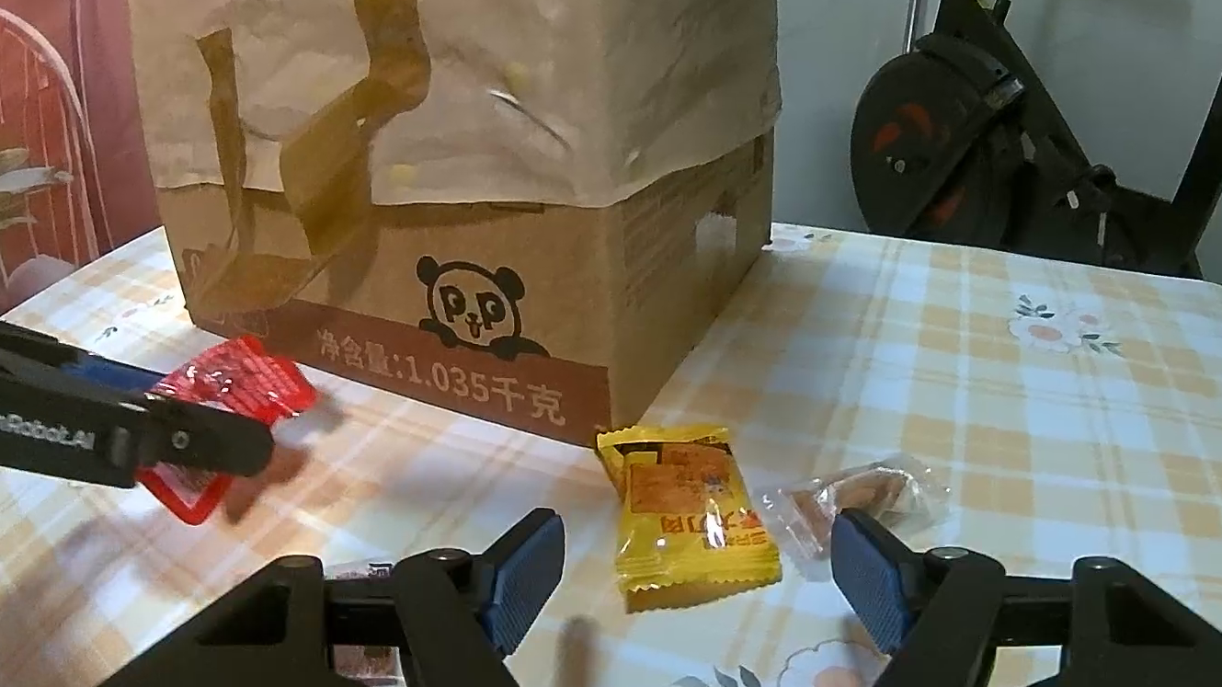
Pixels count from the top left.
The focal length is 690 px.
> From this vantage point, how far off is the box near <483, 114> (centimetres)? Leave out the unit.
18.3
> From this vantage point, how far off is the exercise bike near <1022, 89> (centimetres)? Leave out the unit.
102.0
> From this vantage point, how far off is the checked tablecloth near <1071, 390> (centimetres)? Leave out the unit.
25.7
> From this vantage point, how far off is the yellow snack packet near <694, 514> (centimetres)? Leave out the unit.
18.8
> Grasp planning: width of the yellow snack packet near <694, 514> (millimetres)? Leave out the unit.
38
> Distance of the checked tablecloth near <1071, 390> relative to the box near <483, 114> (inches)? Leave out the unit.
9.7
